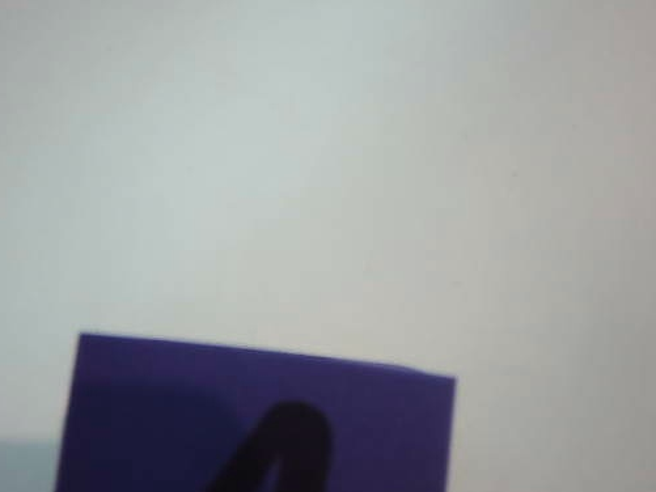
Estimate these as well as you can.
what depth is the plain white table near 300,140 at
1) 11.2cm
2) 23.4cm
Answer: 2) 23.4cm
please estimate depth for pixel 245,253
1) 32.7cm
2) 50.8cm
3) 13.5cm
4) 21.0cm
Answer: 4) 21.0cm
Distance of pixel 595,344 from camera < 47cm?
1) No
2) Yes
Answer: 2) Yes
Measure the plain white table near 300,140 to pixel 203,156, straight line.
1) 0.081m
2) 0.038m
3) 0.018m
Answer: 2) 0.038m
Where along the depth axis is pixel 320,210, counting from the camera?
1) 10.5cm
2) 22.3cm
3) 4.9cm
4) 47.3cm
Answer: 2) 22.3cm
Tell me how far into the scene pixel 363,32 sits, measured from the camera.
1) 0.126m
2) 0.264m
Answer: 2) 0.264m
